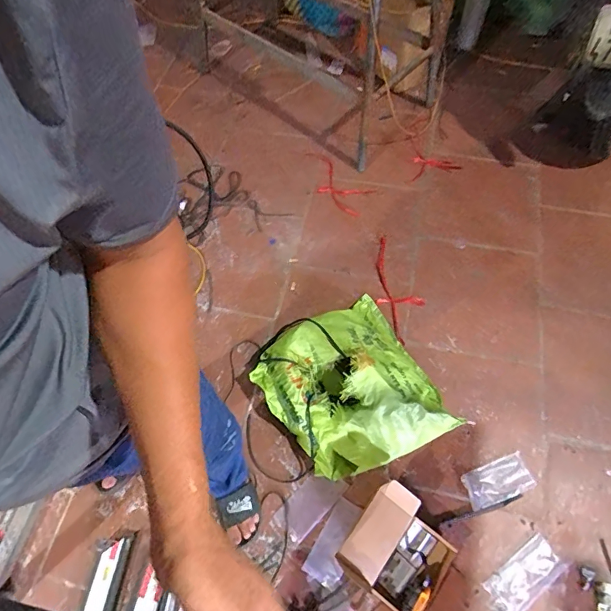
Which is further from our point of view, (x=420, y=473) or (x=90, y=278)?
(x=420, y=473)

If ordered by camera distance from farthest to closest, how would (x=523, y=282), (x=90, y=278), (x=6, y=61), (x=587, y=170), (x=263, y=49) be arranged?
(x=263, y=49) > (x=587, y=170) > (x=523, y=282) > (x=90, y=278) > (x=6, y=61)

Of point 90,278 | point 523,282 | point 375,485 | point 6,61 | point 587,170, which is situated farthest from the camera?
point 587,170

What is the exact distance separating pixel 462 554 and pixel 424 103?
150.5 cm

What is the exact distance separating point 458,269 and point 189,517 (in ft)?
4.079

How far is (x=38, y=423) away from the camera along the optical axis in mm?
346

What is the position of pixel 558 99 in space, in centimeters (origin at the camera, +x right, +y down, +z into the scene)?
(100.9, -82.1, 174.4)

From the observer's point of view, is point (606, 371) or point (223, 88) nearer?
point (606, 371)

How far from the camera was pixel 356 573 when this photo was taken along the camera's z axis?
3.249 ft

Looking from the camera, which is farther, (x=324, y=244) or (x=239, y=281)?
(x=324, y=244)

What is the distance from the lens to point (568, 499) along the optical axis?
1.119 m

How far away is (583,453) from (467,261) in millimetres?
630

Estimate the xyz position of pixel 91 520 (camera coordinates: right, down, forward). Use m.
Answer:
(-0.559, 0.560, 1.141)

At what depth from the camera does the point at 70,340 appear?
33.1cm

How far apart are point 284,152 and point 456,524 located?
136.0cm

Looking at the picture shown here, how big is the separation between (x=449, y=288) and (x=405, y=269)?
0.152 m

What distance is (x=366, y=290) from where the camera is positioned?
4.667ft

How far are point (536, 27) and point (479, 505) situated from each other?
1.791 meters

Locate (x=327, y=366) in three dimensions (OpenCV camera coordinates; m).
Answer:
(0.062, 0.173, 1.237)

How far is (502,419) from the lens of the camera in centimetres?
119.6

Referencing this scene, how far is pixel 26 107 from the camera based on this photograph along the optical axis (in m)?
0.178

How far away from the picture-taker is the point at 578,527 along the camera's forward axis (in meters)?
1.087

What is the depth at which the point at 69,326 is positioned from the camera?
329 millimetres
